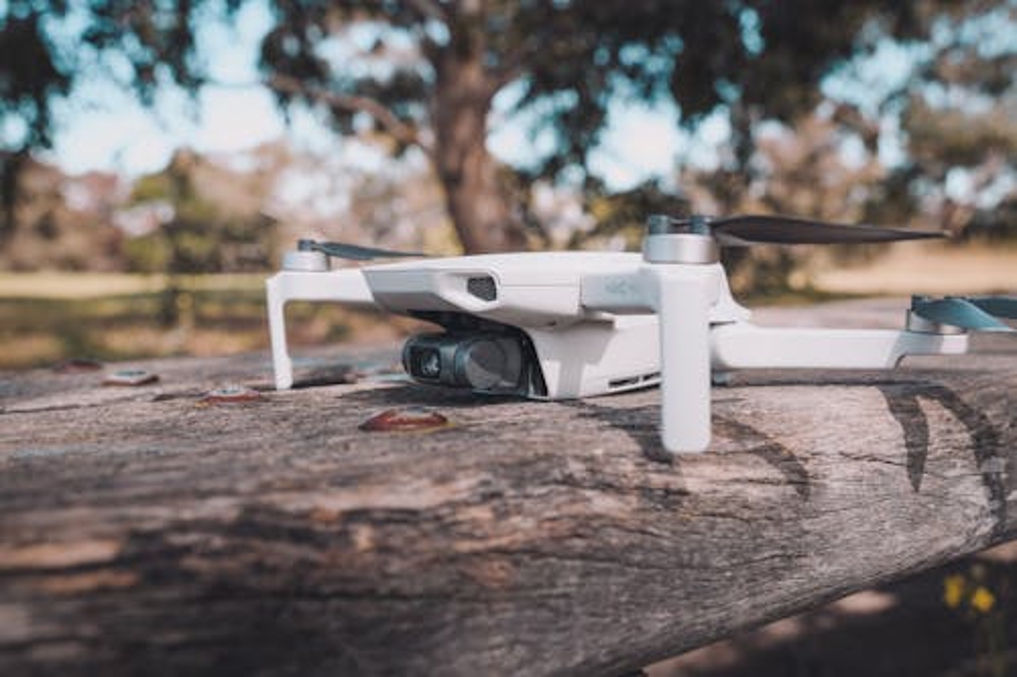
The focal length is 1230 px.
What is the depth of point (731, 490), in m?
0.341
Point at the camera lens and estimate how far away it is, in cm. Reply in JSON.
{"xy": [466, 360], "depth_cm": 37.7}
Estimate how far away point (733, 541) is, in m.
0.341
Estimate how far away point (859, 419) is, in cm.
38.5
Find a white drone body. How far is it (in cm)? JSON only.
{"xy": [590, 328], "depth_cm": 38.4}
